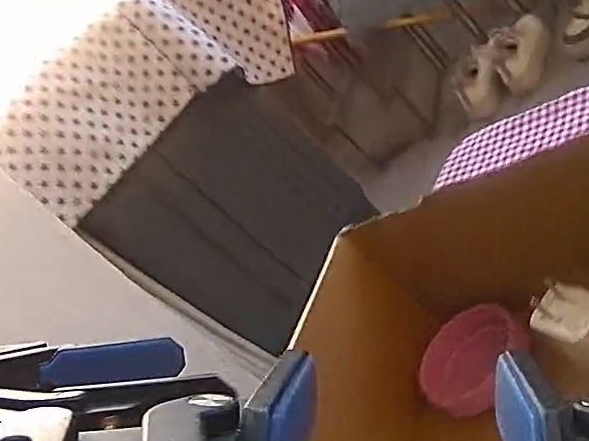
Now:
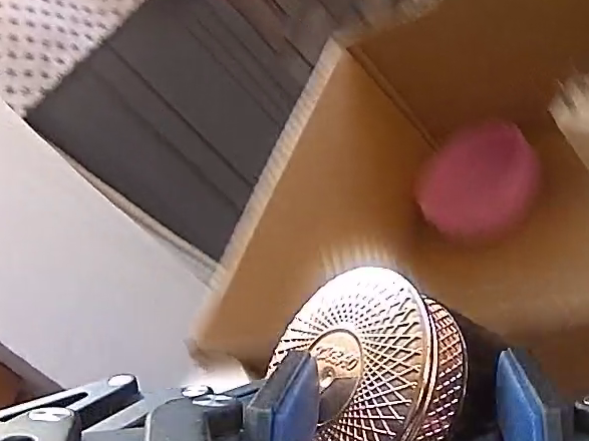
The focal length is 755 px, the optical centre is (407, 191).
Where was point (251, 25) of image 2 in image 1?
[296, 115]
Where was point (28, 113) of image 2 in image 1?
[79, 223]
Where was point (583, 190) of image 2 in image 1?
[564, 377]
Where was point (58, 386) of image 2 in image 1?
out of view
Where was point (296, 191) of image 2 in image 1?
hidden
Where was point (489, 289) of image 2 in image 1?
out of view
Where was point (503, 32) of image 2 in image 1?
[487, 231]
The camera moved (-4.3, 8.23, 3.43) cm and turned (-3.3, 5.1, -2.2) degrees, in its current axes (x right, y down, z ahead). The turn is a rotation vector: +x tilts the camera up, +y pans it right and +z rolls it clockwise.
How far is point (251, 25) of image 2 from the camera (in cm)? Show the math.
Same point in image 1: (296, 115)
Lens distortion: too large to triangulate
Depth ≈ 138.5 cm
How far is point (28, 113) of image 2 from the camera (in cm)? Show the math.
Same point in image 1: (79, 223)
Lens distortion: too large to triangulate
Depth ≈ 101.2 cm
